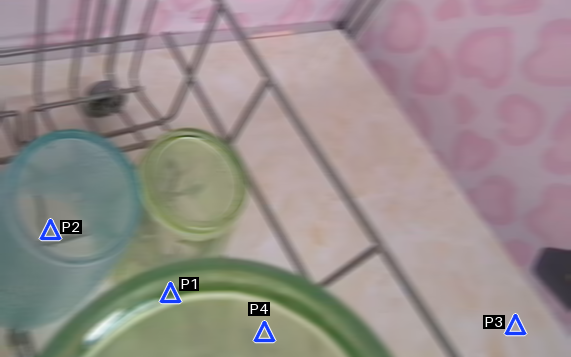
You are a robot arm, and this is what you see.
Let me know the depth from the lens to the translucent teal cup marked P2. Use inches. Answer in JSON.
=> {"result_in": 6.8}
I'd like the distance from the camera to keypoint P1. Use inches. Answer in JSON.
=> {"result_in": 3.0}
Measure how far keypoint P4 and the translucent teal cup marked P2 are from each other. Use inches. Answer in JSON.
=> {"result_in": 5.2}
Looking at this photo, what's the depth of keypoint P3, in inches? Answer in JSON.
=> {"result_in": 20.6}
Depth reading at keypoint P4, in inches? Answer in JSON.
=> {"result_in": 3.2}
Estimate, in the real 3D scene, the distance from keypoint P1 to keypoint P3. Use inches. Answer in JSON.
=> {"result_in": 20.8}
